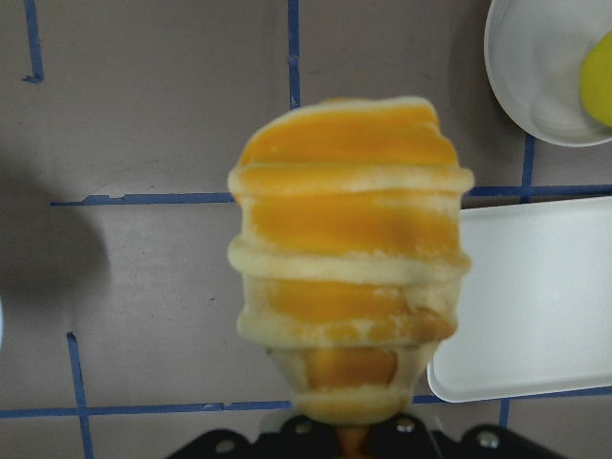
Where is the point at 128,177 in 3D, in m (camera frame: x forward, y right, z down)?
(0.439, -0.182, -0.049)

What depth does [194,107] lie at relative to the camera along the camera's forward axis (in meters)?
0.429

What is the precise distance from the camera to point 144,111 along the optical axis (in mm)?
427

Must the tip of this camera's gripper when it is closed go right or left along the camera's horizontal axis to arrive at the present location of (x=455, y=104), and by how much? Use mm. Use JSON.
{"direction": "right", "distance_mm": 132}

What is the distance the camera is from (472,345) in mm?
494

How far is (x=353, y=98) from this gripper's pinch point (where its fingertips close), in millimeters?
332

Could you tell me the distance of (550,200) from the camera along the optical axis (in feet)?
1.522

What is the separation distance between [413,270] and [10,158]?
46.0 cm

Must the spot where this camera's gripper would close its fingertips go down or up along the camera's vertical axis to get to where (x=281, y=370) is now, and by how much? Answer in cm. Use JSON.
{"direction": "up", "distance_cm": 2.3}

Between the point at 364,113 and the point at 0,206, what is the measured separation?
0.459 m

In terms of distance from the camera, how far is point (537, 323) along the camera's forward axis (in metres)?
0.492

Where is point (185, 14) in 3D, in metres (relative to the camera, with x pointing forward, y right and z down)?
(0.411, -0.117, -0.197)

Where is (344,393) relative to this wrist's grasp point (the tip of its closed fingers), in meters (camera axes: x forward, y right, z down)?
(-0.053, -0.003, -0.020)

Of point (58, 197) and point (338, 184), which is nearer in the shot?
point (338, 184)

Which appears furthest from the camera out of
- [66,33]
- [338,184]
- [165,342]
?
[165,342]

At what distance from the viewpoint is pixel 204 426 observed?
0.504m

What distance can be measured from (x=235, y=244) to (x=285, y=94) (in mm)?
338

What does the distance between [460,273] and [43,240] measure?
456mm

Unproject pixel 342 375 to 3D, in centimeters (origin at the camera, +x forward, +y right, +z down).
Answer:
(10.6, 0.7, 3.6)

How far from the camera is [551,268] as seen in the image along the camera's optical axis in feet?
1.570

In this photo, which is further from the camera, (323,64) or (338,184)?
(323,64)

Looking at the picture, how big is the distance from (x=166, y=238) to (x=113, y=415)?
8.58 inches

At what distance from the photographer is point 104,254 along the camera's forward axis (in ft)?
1.485

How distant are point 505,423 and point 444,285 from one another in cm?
50.4

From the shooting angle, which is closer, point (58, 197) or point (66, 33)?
point (66, 33)

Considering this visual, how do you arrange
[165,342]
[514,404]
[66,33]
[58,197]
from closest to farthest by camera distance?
[66,33], [58,197], [165,342], [514,404]

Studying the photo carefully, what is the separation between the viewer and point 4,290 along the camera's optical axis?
0.455 m
